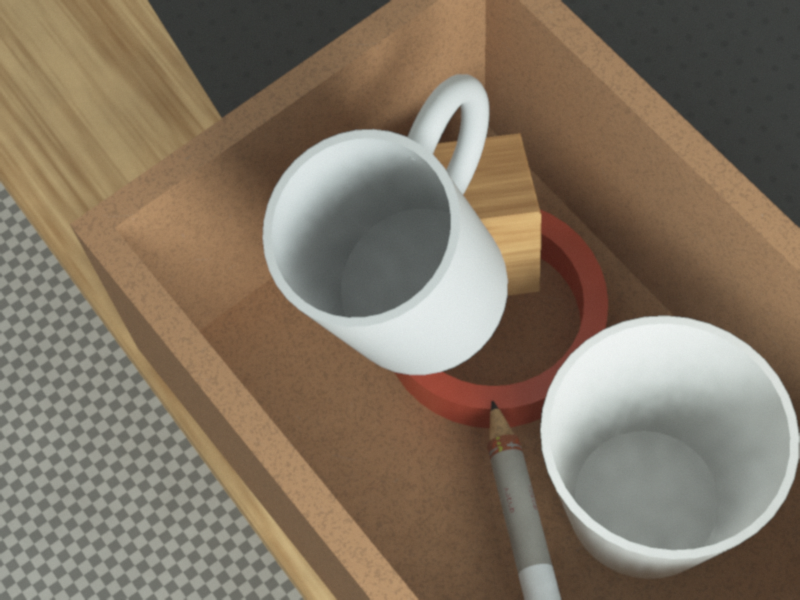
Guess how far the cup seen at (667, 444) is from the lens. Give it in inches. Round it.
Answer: The depth is 25 inches.
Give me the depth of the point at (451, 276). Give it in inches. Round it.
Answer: It's about 19 inches away.
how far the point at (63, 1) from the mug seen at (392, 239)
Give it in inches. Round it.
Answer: Approximately 10 inches.
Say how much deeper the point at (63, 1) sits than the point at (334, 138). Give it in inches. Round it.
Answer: I'd say 9 inches.
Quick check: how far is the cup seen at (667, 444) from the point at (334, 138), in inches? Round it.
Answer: Around 8 inches, point to point.
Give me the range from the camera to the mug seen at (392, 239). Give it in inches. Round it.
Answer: Somewhere near 23 inches.
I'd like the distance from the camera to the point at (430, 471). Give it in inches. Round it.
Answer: I'd say 25 inches.
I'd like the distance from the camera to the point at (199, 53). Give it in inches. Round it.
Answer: Its depth is about 28 inches.
